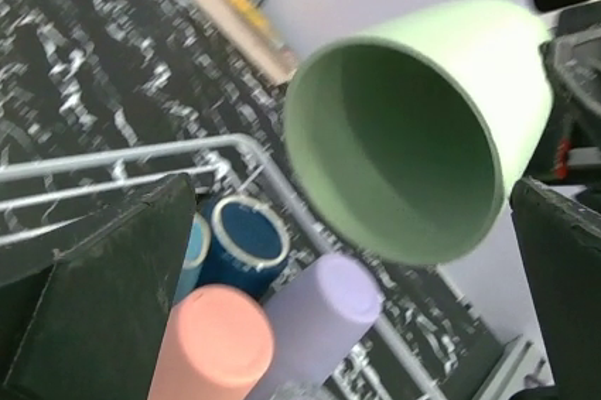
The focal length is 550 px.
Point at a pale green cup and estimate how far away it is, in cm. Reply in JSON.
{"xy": [417, 115], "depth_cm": 21.8}
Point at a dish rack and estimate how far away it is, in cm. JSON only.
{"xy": [225, 164], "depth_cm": 64.9}
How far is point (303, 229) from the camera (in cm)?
65.8
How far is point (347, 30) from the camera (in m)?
0.935
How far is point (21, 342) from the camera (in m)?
0.074
